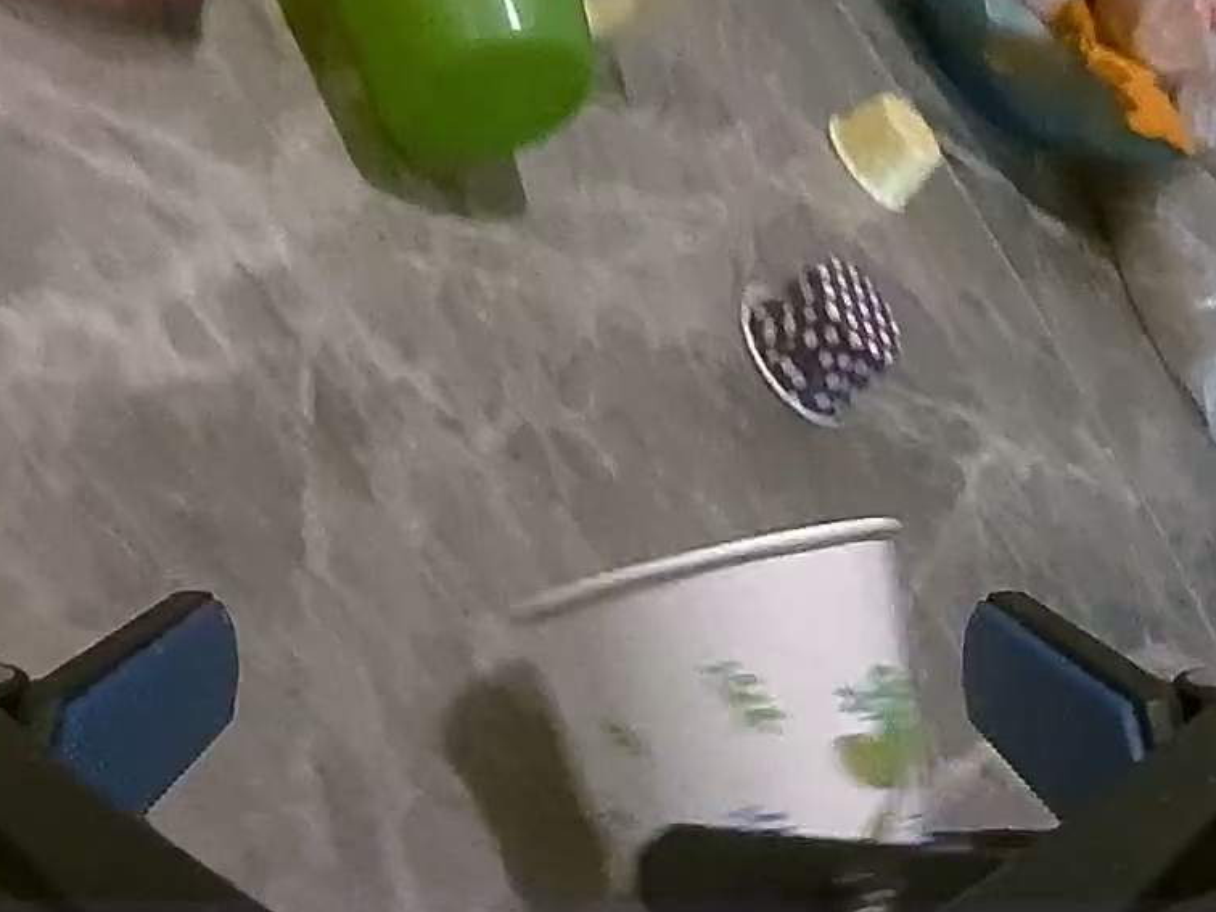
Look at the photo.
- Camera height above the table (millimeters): 179
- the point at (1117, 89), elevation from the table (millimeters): 78
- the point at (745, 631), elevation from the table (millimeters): 69
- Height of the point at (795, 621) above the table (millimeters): 74
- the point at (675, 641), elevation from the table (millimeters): 61
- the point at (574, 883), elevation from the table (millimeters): 0
